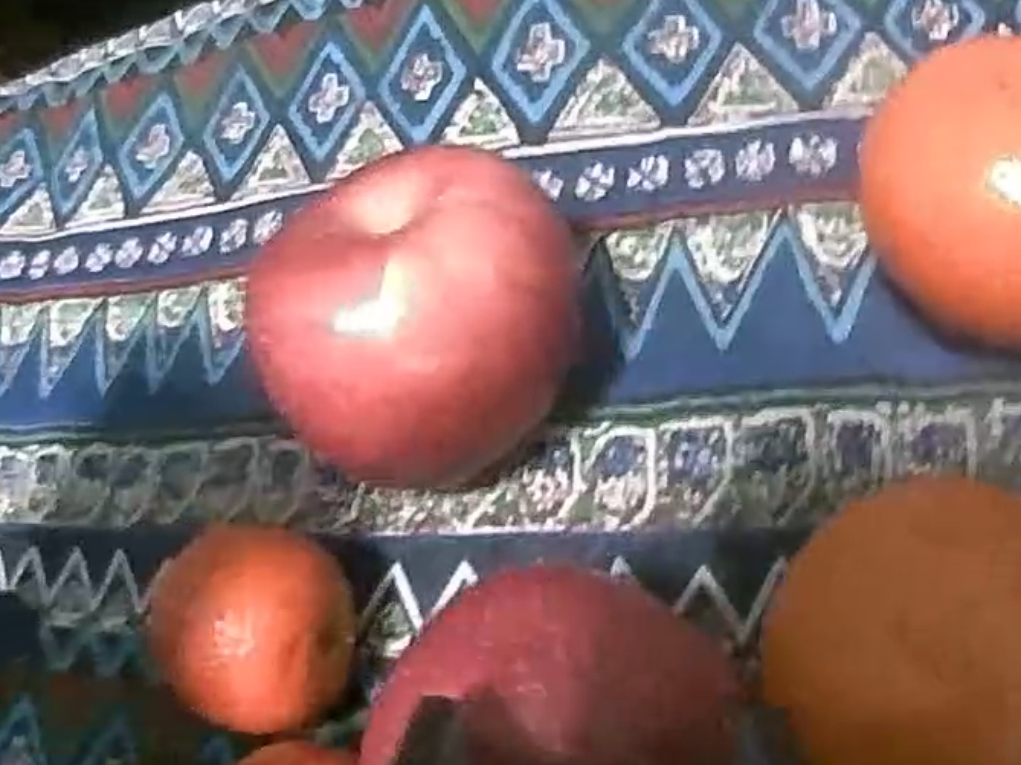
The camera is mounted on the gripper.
Width across the red apple near (414, 306), please. Report lengths in cm. The breadth of the red apple near (414, 306) is about 6.8 centimetres.
Looking at this photo, what's the depth of the red apple near (414, 306) in cm? The depth at the red apple near (414, 306) is 16.8 centimetres.
